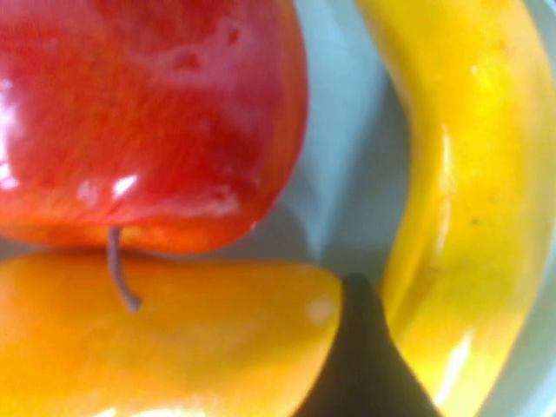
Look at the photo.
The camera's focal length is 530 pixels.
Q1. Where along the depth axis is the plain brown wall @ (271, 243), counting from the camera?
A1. I don't see any plain brown wall in this image.

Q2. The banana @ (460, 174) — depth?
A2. Roughly 98 mm.

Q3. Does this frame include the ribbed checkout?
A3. No

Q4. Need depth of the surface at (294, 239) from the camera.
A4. Maybe 122 mm.

